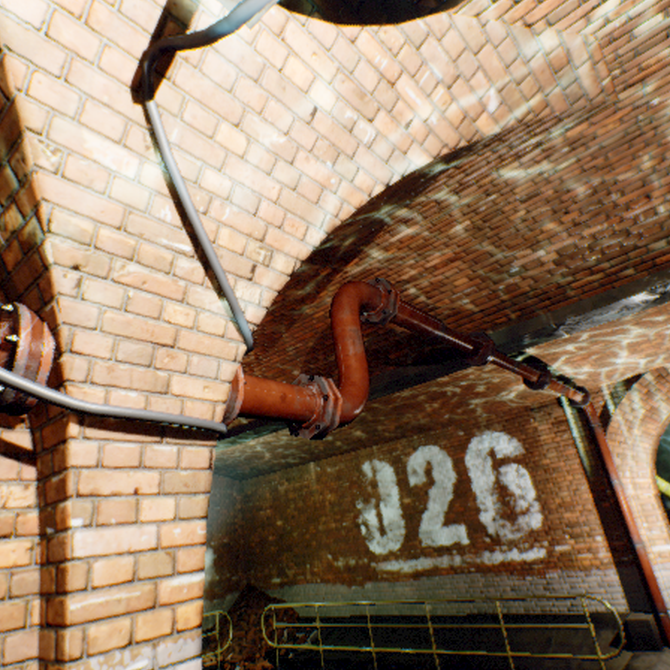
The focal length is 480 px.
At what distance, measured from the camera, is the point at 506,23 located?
2.37 m

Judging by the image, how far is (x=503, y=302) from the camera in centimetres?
514

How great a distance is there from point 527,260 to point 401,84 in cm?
275

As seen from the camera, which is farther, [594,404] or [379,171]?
[594,404]

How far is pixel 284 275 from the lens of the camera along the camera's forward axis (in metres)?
2.30

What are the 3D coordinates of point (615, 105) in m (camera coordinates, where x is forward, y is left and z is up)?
(3.12, -1.76, 1.44)

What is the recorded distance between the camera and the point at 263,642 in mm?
11706

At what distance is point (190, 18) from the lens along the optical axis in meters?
1.66

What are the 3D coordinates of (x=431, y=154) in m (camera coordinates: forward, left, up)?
(2.69, -0.53, 1.00)

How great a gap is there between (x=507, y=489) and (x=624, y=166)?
25.3 ft

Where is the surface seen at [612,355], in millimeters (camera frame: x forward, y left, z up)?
(8239, -4630, -345)

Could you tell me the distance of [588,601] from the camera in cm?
859

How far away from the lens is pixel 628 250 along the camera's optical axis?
4.48 m

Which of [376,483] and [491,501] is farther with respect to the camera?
[376,483]

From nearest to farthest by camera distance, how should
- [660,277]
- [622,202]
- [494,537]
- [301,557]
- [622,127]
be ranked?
[622,127]
[622,202]
[660,277]
[494,537]
[301,557]

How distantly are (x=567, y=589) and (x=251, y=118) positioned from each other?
9.92 m

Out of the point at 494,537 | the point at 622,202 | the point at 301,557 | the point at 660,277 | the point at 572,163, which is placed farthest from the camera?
the point at 301,557

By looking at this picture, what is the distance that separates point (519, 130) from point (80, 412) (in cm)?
289

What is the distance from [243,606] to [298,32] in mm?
14147

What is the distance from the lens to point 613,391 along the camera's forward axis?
9.09 metres

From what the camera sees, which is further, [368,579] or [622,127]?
[368,579]

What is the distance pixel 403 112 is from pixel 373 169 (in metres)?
0.30

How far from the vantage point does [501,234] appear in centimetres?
425
